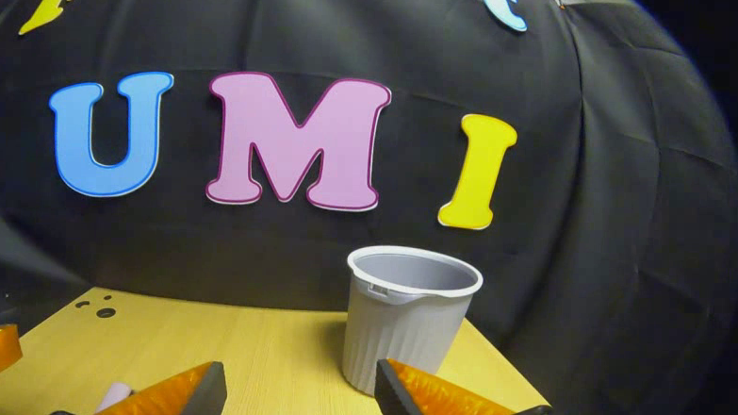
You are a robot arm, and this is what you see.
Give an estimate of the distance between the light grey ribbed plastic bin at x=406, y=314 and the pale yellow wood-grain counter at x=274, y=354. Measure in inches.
11.8 inches.

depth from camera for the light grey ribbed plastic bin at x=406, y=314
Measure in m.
0.371 meters.

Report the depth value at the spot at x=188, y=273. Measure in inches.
21.7 inches.

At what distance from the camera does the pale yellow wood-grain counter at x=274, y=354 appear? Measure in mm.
489 millimeters.

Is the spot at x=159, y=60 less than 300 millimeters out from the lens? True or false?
False.

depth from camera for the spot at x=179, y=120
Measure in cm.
46.2 centimeters.

